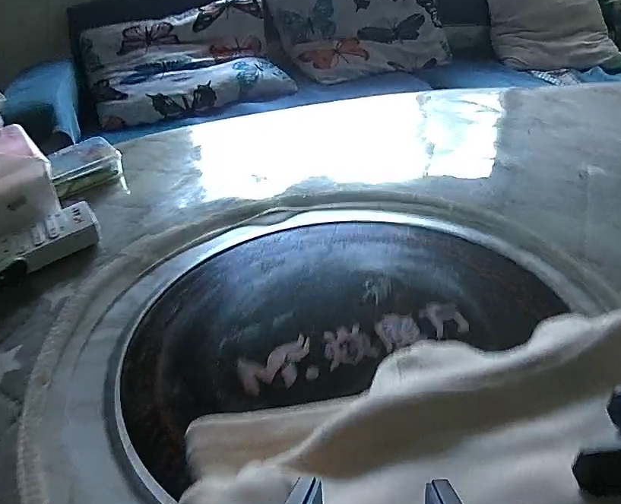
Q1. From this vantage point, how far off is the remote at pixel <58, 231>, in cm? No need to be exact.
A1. 34 centimetres.

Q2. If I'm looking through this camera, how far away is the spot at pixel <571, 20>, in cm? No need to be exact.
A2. 207 centimetres.

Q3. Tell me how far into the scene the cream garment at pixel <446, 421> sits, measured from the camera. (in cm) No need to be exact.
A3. 19 centimetres.

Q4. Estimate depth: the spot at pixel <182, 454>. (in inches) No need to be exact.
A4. 8 inches.

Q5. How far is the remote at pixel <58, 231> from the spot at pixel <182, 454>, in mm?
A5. 193 millimetres.

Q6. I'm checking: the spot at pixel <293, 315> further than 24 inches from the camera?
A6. No.

